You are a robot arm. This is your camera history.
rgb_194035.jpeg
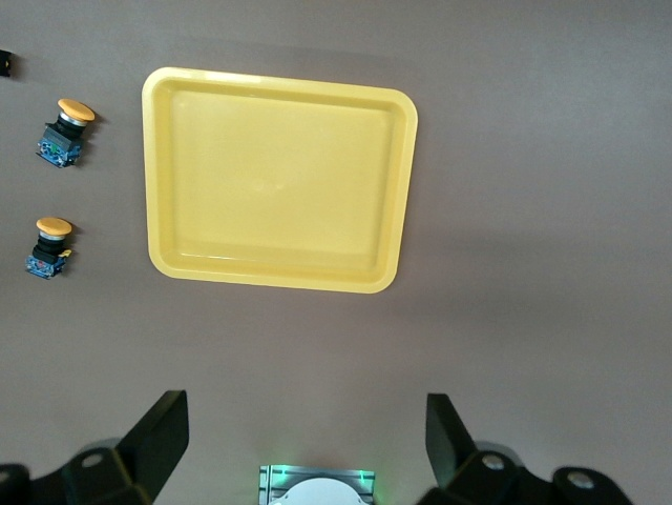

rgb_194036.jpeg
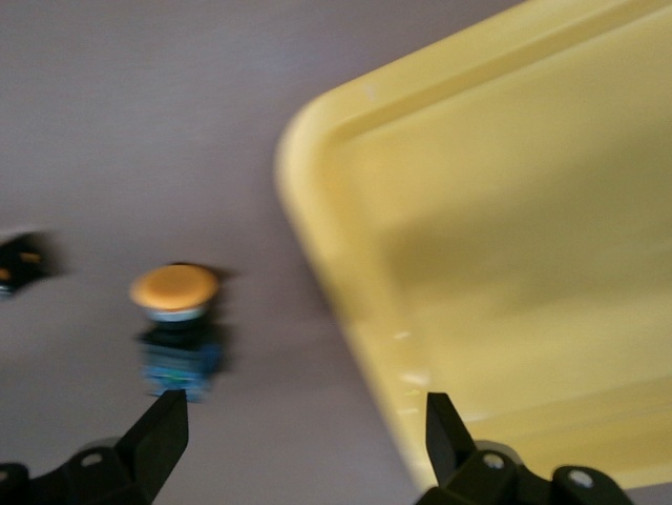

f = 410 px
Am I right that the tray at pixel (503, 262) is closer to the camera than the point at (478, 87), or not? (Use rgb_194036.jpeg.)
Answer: no
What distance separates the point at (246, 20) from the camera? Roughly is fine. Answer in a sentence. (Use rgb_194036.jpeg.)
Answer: From the lens, the point at (246, 20) is about 182 millimetres away.
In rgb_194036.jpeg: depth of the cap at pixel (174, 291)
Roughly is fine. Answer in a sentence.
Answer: Seen from the camera, the cap at pixel (174, 291) lies at a depth of 218 millimetres.
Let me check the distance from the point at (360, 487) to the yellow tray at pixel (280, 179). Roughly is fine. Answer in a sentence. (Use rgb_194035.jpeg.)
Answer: Between the point at (360, 487) and the yellow tray at pixel (280, 179), the distance is 536 millimetres.
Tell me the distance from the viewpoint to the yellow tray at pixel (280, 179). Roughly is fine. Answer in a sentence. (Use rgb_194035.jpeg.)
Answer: From where the picture was taken, the yellow tray at pixel (280, 179) is about 541 millimetres away.
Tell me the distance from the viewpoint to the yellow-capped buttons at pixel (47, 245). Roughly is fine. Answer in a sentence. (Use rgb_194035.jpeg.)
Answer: In camera coordinates, the yellow-capped buttons at pixel (47, 245) have a depth of 534 millimetres.
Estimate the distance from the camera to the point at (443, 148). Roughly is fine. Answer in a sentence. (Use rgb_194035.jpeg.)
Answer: From the lens, the point at (443, 148) is about 531 millimetres away.
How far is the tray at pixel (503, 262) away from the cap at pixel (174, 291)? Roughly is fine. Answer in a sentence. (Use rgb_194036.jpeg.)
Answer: From the tray at pixel (503, 262) to the cap at pixel (174, 291) it is 176 millimetres.
